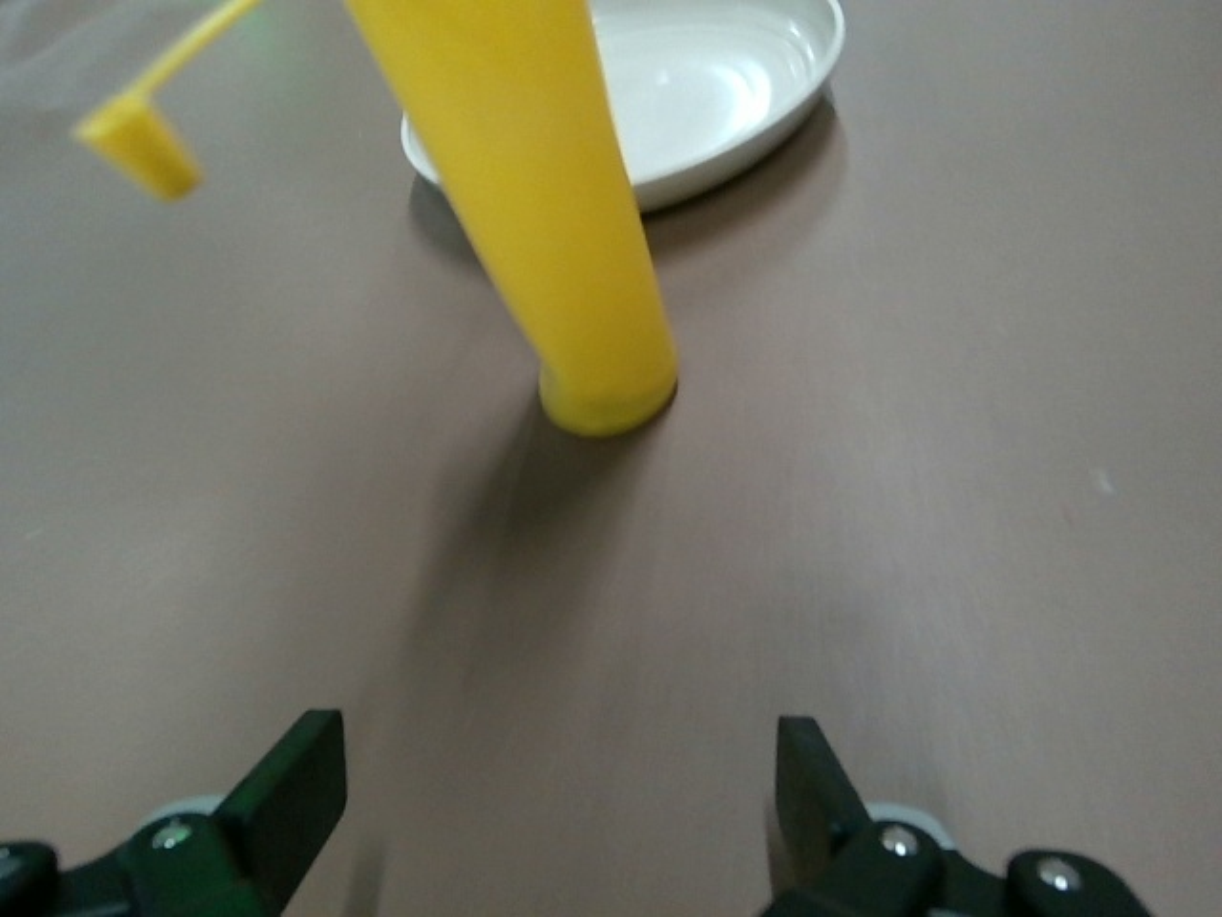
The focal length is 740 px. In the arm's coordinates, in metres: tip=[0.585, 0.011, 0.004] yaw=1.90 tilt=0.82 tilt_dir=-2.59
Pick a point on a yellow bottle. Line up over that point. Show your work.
Yellow bottle: at (554, 209)
Where the gripper would land: (573, 738)
Gap right in the image ≈ 0.016 m (as if seen from straight overhead; perspective puts the point's pixel left of the landing spot)
Gap up in the image ≈ 0.084 m
Image right, in the arm's axes = (cos(yaw), sin(yaw)) = (cos(1.90), sin(1.90)) = (-0.323, 0.946)
Image up, in the arm's axes = (-sin(yaw), cos(yaw)) = (-0.946, -0.323)
Move = gap right · image right + gap up · image up = 0.016 · (-0.323, 0.946) + 0.084 · (-0.946, -0.323) = (-0.085, -0.012) m
Goal = tip + move = (0.585, 0.011) + (-0.085, -0.012) = (0.500, -0.001) m
Length of the move = √((-0.085)² + (-0.012)²) = 0.086 m
Lined up before moving (within 0.02 m)? 0.086 ≥ 0.02, so no
